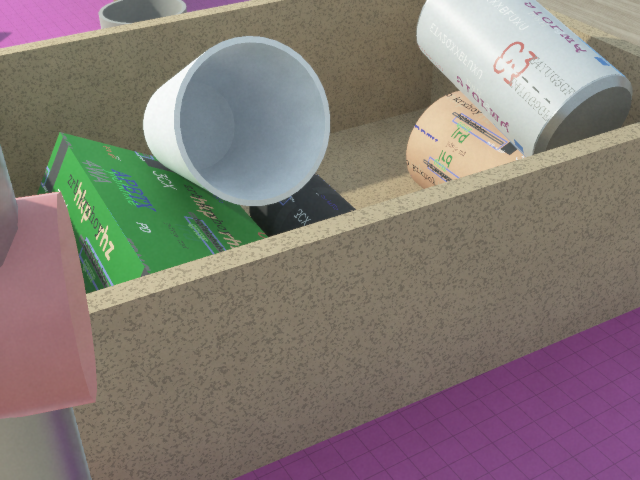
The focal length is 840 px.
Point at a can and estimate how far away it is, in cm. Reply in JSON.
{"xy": [524, 71], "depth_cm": 44.8}
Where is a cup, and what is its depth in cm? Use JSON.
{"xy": [242, 121], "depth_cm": 50.5}
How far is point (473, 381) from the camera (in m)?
0.452
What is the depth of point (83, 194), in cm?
43.4
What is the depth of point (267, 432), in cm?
39.7
